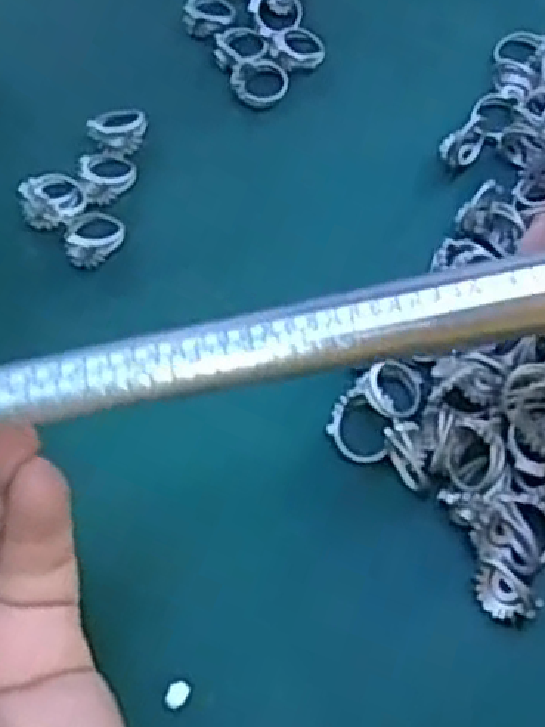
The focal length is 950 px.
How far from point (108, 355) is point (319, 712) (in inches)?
5.33

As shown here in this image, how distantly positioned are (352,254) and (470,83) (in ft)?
0.310

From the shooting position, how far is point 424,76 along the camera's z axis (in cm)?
37.8

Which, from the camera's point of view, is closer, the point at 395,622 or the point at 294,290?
the point at 395,622

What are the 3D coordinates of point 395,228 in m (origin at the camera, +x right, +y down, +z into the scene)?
(0.045, -0.050, 0.350)

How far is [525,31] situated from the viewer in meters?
0.371

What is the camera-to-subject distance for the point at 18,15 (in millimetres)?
429

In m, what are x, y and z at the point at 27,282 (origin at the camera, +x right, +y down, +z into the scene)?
(-0.089, -0.032, 0.368)

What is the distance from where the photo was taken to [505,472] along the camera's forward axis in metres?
0.296

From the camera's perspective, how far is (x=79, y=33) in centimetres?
41.9

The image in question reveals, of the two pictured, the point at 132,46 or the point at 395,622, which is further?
the point at 132,46

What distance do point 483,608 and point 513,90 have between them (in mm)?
192

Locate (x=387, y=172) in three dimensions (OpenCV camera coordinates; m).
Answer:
(0.044, -0.074, 0.362)

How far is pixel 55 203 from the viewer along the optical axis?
1.202ft

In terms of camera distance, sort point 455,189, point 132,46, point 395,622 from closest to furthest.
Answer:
point 395,622
point 455,189
point 132,46

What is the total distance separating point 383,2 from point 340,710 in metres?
0.277

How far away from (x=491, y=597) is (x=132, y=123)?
8.80 inches

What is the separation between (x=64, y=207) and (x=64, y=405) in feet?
0.558

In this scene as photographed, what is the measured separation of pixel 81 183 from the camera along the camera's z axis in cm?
36.9

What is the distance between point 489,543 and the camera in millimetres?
296

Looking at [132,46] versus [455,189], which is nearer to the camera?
[455,189]

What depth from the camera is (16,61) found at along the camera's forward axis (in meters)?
0.414

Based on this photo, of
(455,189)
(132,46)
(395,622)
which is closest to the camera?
(395,622)
